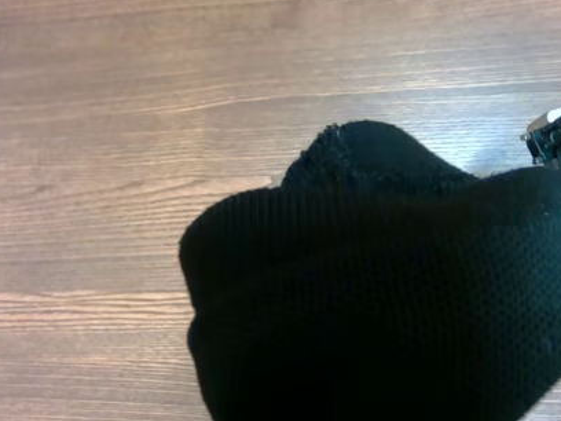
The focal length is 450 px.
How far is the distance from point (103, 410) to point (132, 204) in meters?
0.221

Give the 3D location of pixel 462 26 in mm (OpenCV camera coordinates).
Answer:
(203, -205, 474)

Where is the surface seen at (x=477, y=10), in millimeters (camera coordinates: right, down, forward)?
(220, -224, 473)

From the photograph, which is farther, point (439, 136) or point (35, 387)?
point (35, 387)

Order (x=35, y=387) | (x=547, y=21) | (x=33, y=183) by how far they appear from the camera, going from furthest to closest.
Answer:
1. (x=33, y=183)
2. (x=35, y=387)
3. (x=547, y=21)

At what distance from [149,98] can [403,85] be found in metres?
0.291

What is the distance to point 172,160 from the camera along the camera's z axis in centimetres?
52.1

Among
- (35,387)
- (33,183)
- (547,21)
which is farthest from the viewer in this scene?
(33,183)

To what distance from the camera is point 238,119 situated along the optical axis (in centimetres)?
51.2

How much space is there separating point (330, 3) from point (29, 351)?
0.512m

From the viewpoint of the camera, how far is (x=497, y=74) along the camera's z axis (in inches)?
18.05

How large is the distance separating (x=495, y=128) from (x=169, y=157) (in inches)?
14.15

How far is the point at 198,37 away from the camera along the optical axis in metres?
0.536

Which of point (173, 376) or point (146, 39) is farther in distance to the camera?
point (146, 39)

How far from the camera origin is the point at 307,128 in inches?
19.43

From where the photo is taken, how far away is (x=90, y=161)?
54.1 cm

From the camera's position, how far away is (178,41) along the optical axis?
541 millimetres

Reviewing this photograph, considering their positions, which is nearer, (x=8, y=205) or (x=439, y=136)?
(x=439, y=136)

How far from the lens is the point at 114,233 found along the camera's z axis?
0.522 m

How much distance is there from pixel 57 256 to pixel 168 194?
0.469 ft

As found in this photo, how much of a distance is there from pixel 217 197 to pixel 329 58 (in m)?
0.199

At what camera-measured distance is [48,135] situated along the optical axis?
1.827 ft

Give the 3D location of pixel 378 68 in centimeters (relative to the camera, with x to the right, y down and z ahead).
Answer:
(11.0, -15.8, 48.7)
